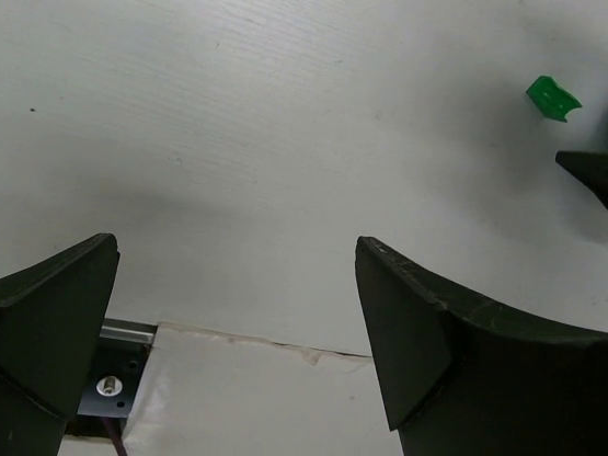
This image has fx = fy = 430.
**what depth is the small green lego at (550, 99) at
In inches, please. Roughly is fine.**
12

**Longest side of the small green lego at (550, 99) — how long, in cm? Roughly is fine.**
3

